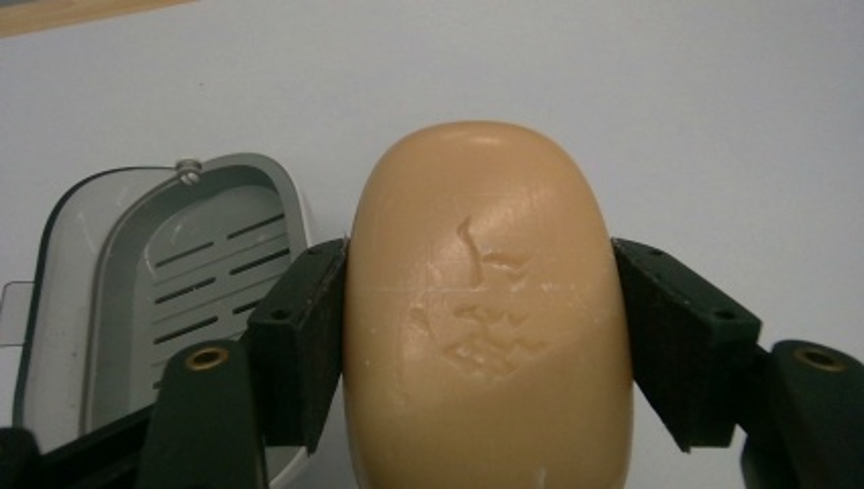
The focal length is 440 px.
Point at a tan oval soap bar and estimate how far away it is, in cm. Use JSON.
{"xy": [490, 382], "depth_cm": 7.3}
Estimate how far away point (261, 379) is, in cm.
6.8
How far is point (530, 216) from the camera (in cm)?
8.5
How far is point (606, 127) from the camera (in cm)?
26.7
